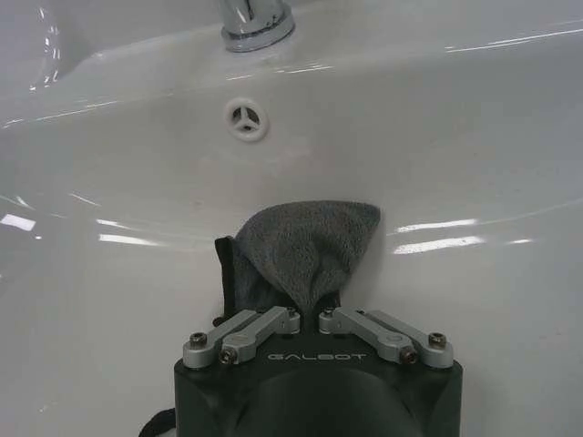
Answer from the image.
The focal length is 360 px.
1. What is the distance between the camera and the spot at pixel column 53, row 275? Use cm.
Its depth is about 28.8 cm.
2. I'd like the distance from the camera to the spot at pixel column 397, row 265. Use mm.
Its depth is about 220 mm.
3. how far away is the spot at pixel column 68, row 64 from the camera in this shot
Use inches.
Somewhere near 11.6 in.
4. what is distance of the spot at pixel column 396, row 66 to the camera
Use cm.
17.9 cm.
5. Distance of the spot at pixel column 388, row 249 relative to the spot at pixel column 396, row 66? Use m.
They're about 0.108 m apart.
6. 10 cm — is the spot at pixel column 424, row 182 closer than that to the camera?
no
